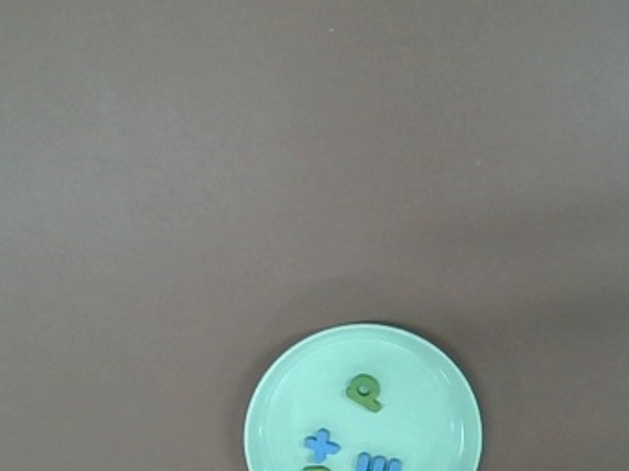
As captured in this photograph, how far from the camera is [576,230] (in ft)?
1.966

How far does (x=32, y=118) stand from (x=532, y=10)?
41.8 cm

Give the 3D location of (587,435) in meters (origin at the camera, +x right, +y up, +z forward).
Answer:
(0.241, -0.176, 0.610)

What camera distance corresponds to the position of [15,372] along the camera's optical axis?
614 millimetres

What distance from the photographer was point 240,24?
0.593 meters

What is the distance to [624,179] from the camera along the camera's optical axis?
1.956 ft

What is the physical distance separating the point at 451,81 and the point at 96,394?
1.318 ft

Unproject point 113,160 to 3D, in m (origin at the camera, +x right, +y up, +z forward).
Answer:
(-0.167, 0.061, 0.601)

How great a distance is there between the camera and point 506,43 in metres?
0.591

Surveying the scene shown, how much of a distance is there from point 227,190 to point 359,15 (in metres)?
0.177

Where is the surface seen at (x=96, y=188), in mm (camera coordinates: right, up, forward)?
(-182, 38, 603)

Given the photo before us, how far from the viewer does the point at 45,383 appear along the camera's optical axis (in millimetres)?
615

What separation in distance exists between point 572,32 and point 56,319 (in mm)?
492

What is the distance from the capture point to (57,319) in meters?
0.611

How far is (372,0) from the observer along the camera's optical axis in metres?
0.591

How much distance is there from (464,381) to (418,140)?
20.2 cm

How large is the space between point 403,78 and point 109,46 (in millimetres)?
241

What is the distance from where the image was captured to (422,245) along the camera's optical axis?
0.602 meters
